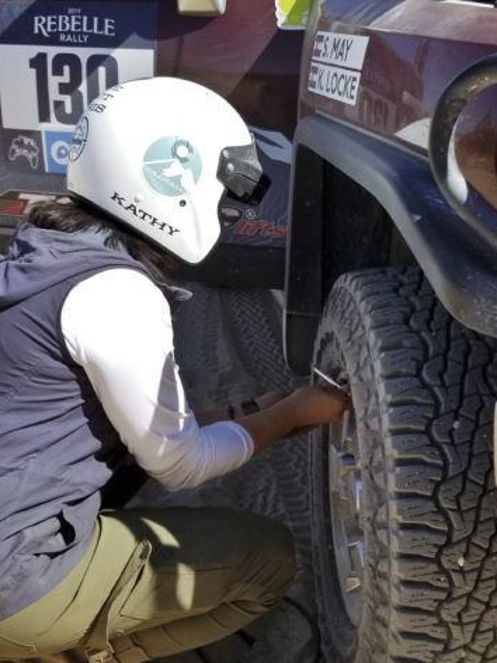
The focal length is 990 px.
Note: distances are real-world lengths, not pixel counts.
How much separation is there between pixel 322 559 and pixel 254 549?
166 millimetres

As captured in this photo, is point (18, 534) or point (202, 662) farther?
point (202, 662)

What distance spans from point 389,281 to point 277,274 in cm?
141

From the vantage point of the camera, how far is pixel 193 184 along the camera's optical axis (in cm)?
221

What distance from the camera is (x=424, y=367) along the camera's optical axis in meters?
1.85

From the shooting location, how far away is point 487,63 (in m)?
1.37

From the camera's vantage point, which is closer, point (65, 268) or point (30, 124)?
point (65, 268)

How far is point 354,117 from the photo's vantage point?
214 centimetres

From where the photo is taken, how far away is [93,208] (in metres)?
2.27

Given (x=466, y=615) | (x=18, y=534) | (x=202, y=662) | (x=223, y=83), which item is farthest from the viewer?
(x=223, y=83)

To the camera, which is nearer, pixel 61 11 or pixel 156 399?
pixel 156 399

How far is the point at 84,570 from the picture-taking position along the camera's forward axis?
230 centimetres

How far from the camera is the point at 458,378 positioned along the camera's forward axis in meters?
1.83

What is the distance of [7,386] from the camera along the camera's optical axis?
2129 mm

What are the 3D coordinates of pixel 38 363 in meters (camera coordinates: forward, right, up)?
(2.12, -0.44, -0.07)

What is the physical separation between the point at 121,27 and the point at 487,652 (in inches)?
89.7

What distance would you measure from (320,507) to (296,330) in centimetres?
56

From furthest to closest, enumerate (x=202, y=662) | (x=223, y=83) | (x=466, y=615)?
(x=223, y=83) → (x=202, y=662) → (x=466, y=615)

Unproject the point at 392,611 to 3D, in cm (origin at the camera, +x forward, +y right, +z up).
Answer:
(184, 26, -50)

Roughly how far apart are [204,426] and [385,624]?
2.67 ft

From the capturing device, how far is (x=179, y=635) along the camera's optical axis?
2.48m

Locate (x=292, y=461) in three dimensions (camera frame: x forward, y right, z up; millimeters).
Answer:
(3365, 148, -429)

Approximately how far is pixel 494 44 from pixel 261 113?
176cm
